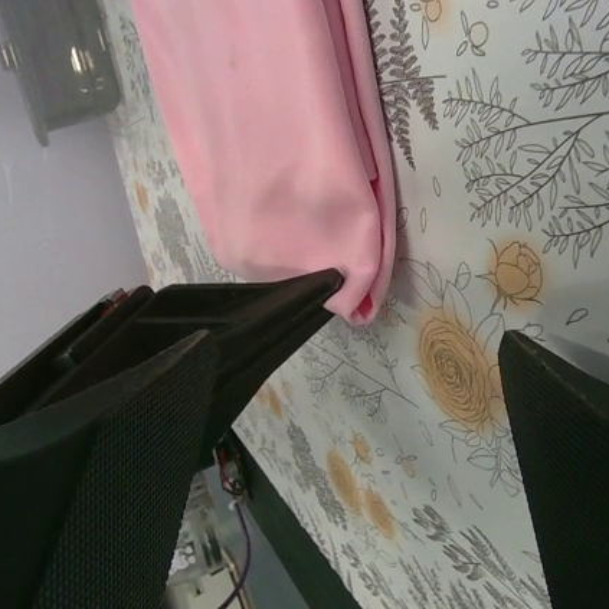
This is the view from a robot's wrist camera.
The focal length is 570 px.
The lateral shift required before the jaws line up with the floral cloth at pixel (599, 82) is 0.052 meters right.
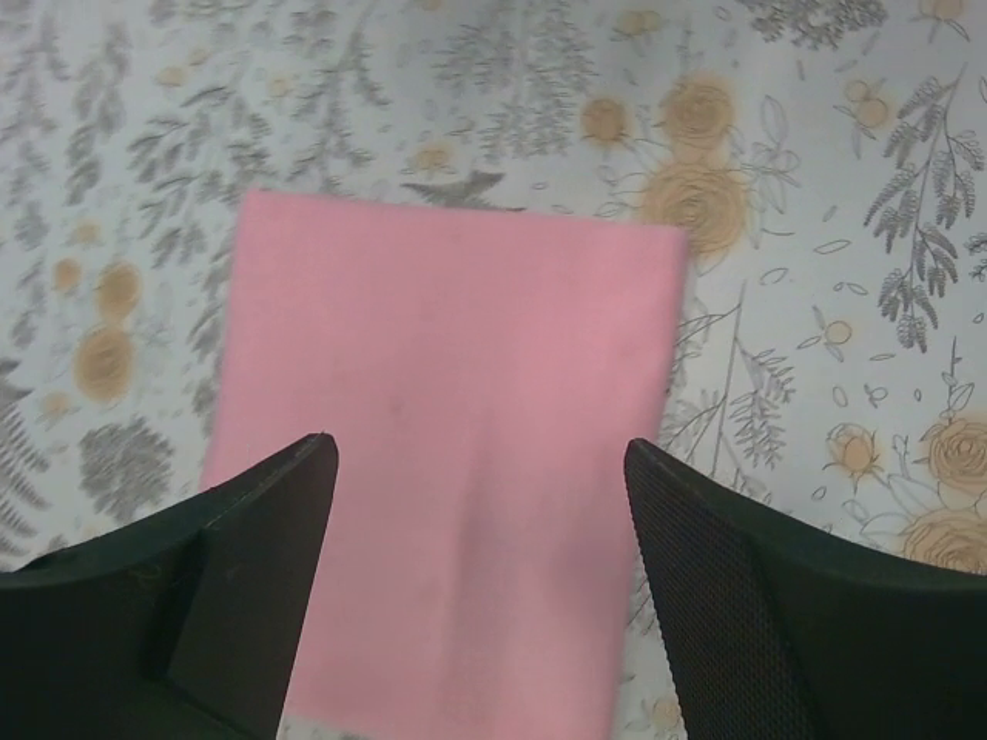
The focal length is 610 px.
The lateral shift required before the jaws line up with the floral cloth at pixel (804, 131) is 0.133 meters right.
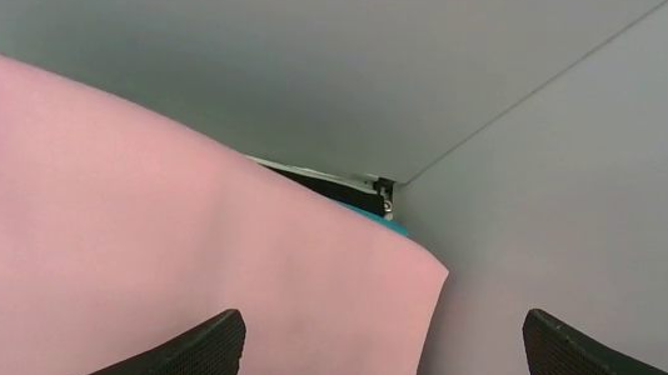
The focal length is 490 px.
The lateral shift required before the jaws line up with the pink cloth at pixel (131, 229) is 0.100 meters left.
